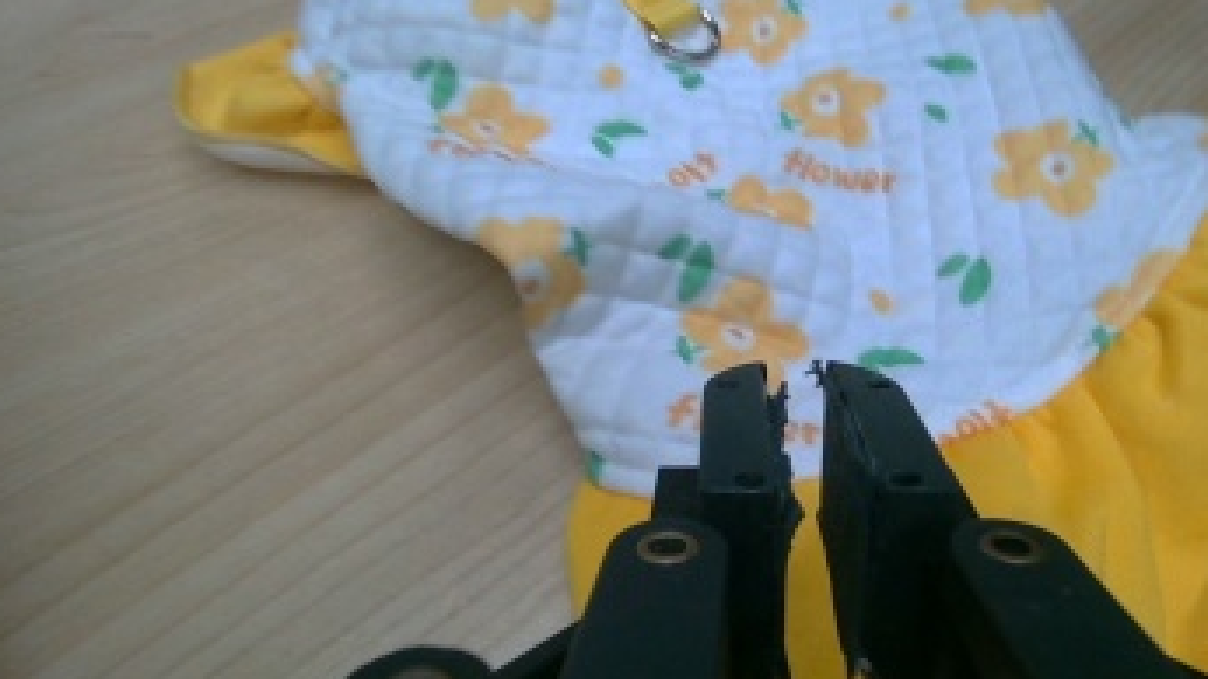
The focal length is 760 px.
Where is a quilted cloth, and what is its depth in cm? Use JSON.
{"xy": [873, 194], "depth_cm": 19.7}
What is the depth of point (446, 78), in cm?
20.3
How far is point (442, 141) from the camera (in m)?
0.189
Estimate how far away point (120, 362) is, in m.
0.179
